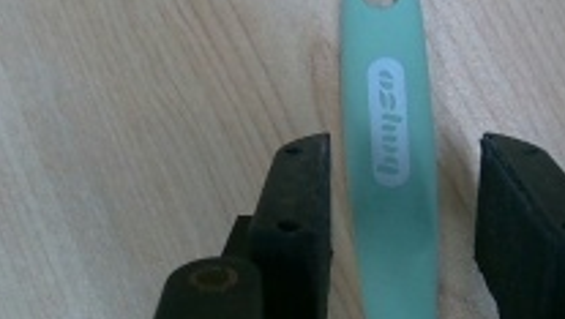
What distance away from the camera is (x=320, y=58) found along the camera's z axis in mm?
121

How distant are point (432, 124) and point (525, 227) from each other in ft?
0.150

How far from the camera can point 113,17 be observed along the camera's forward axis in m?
0.126

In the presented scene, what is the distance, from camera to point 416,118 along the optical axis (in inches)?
4.55

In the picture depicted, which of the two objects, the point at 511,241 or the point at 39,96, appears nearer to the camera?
the point at 511,241

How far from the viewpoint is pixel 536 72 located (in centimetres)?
11.6

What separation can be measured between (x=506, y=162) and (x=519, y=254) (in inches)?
0.56

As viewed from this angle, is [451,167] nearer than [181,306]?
No

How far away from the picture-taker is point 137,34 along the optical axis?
0.126m

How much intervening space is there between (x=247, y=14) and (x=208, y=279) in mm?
68

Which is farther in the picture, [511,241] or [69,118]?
[69,118]

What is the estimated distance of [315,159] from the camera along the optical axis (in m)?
0.090

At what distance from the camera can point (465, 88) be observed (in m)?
0.118

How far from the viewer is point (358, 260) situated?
0.120m

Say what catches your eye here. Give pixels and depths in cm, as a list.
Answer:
- green handle (391, 214): 11.7 cm

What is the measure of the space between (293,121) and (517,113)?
0.046m

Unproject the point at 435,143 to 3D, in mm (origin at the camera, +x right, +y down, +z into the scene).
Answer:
(31, -3, 119)

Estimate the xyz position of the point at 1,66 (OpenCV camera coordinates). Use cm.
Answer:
(-5.7, -1.9, 12.9)
